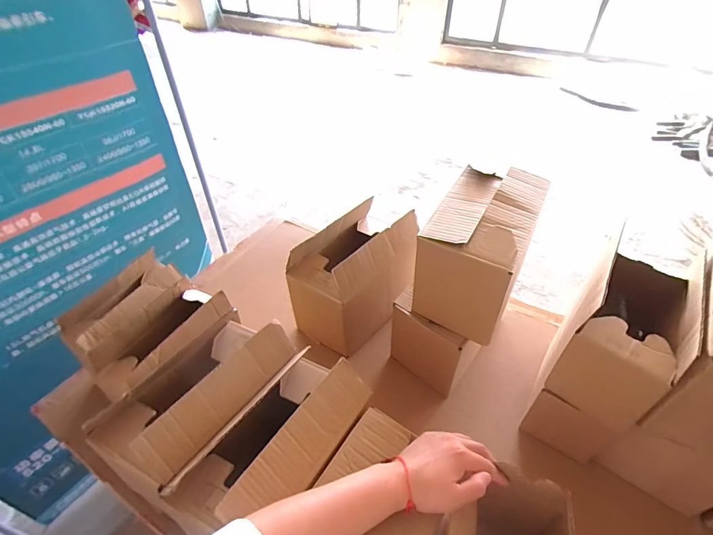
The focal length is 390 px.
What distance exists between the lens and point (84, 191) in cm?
90.5

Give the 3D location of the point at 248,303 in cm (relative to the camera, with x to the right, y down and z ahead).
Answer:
(-25.2, 8.5, 90.7)

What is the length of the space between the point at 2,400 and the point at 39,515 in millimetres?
480

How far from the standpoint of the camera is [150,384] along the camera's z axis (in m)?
0.530

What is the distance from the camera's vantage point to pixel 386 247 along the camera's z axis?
68.7 centimetres

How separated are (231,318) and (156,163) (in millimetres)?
605

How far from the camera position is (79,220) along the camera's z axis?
92.3 cm

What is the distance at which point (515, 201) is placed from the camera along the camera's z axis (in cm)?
56.2

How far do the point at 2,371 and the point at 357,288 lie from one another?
0.903 m

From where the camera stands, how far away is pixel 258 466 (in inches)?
16.21

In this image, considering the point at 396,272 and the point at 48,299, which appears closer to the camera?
the point at 396,272

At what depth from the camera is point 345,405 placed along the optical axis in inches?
19.30

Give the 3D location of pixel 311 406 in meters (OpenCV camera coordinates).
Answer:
(-0.054, 0.167, 0.464)

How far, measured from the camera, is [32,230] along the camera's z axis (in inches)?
33.31

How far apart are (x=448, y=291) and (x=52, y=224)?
893 millimetres

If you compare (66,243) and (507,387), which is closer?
(507,387)

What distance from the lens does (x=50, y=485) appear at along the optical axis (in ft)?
3.723

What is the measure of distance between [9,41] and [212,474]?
85.9cm

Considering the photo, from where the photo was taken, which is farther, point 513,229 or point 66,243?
point 66,243

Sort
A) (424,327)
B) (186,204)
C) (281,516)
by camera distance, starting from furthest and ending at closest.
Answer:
(186,204)
(424,327)
(281,516)

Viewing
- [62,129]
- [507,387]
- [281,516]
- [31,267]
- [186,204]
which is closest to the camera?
[281,516]

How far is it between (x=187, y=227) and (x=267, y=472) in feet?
3.013

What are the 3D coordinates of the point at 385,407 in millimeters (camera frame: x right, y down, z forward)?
(51, 248, 687)
